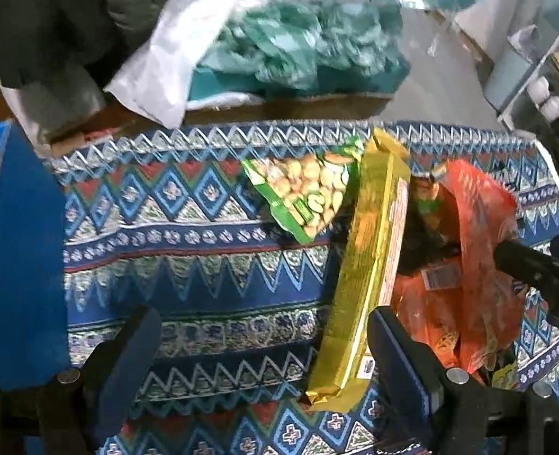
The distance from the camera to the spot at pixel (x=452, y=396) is 0.066 m.
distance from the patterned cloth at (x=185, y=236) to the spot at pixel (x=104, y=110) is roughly 0.556 m
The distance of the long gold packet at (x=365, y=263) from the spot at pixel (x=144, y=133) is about 0.225 m.
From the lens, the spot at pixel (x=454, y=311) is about 0.199 m away.
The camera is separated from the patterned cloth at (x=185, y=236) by 0.252 m.
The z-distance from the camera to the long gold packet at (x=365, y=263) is 0.225 m.
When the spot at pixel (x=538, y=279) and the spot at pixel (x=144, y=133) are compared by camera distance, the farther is the spot at pixel (x=144, y=133).
